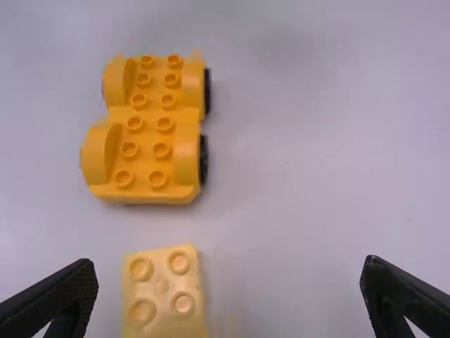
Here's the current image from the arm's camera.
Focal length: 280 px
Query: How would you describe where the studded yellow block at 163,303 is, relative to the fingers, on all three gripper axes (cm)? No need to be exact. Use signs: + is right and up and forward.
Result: [-3, -2, +1]
